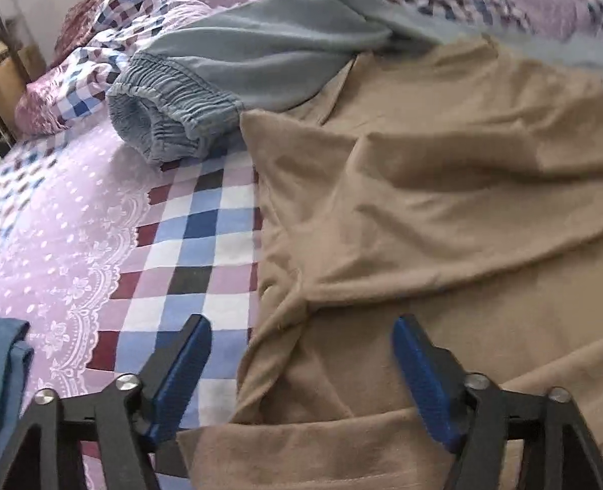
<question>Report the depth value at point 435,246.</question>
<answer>approx. 14.5 centimeters</answer>
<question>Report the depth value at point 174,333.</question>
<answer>approx. 14.6 centimeters</answer>
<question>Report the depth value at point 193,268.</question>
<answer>approx. 17.7 centimeters</answer>
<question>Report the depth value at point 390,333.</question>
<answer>approx. 12.0 centimeters</answer>
